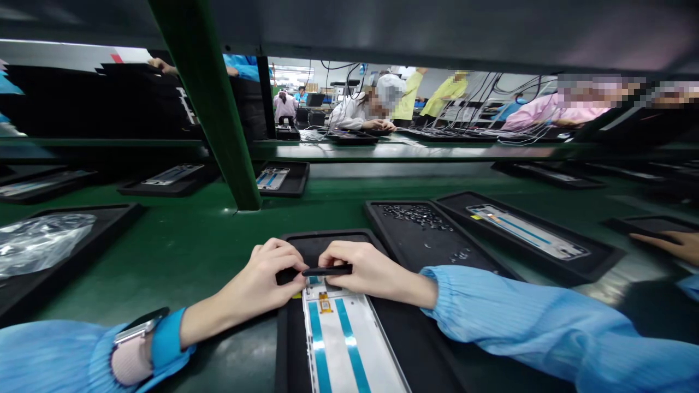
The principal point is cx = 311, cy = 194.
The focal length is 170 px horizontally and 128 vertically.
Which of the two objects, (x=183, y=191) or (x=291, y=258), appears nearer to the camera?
(x=291, y=258)

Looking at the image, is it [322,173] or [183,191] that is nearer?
[183,191]

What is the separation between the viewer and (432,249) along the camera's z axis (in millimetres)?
276

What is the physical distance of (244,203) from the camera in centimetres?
34.2

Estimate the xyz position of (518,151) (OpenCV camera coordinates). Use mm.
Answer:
(1431, -396, 1182)

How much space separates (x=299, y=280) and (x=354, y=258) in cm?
7.5

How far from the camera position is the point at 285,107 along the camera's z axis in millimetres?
3479

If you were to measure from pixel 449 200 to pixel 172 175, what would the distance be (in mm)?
758

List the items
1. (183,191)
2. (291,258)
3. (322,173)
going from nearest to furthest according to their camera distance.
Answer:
(291,258) → (183,191) → (322,173)

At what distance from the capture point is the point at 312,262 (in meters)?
0.254

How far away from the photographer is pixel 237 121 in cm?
25.1

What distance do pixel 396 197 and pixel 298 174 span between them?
28.8 cm

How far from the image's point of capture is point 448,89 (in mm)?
3308

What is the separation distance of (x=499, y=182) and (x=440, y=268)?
1.955 ft

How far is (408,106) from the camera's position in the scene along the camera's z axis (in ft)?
9.594

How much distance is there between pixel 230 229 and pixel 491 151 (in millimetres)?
1636

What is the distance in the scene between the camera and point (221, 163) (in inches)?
10.64

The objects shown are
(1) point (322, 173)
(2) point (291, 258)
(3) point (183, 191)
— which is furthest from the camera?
(1) point (322, 173)

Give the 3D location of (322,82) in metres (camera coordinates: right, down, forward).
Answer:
(0.287, -4.313, 4.989)

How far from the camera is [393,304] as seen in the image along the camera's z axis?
0.638 ft

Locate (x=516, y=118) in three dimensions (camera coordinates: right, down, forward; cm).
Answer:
(184.1, -90.7, 153.2)

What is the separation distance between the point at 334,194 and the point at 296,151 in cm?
63.3
